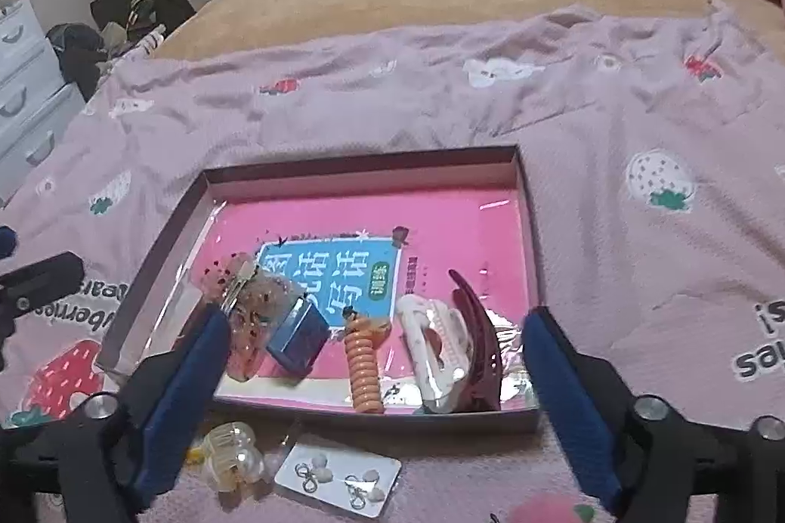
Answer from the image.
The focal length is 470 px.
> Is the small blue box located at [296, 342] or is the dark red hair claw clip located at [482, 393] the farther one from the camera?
The small blue box.
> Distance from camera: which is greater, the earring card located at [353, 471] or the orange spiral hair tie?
The orange spiral hair tie.
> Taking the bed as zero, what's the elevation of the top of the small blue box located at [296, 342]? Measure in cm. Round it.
~2cm.
